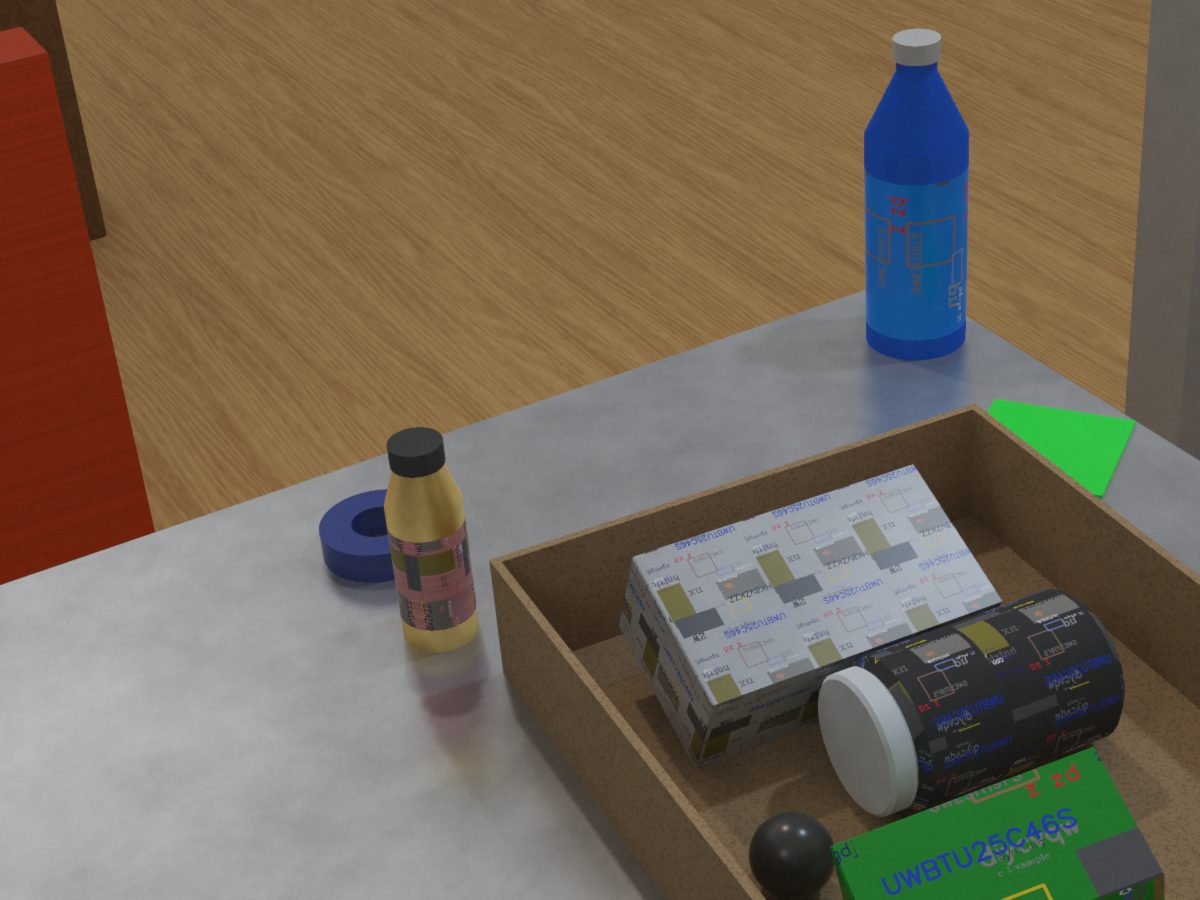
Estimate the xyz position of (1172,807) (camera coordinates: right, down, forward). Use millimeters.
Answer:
(273, 171, 1007)

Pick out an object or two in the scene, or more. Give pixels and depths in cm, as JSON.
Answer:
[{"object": "box", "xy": [793, 607], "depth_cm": 104.4}, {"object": "bottle", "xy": [429, 544], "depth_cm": 112.3}]

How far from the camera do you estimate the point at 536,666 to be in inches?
42.34

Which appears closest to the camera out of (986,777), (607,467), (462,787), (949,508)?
(986,777)

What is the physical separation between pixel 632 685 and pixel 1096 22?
11.627 feet

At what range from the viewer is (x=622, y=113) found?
13.586ft

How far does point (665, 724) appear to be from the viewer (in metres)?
1.089

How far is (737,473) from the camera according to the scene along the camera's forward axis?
1.293 meters

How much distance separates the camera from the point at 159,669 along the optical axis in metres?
1.167

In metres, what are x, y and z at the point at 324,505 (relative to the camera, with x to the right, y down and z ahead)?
(-0.170, 0.034, 1.297)

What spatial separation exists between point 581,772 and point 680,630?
0.091 meters

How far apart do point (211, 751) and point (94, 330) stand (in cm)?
155.3

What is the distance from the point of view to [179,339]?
3472 millimetres

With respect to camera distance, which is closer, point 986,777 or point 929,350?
point 986,777

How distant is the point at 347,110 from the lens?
4.261 m

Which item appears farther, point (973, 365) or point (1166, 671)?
point (973, 365)

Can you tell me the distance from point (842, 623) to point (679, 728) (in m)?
0.098

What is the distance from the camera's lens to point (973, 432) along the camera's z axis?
1.199 meters
